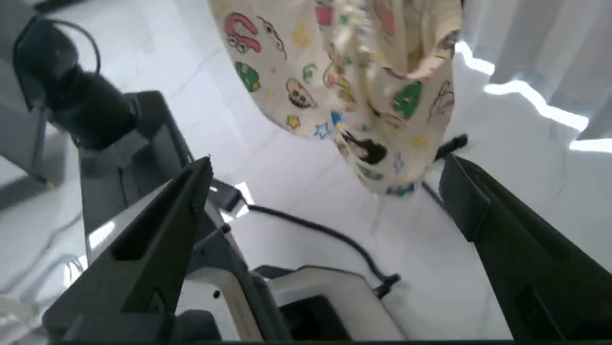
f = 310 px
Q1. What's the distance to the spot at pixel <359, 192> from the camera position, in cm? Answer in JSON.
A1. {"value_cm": 119.5}

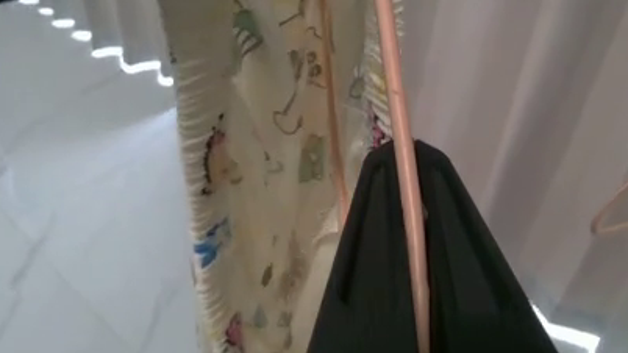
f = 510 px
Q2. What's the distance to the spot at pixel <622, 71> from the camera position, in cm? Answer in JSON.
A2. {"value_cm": 88.8}

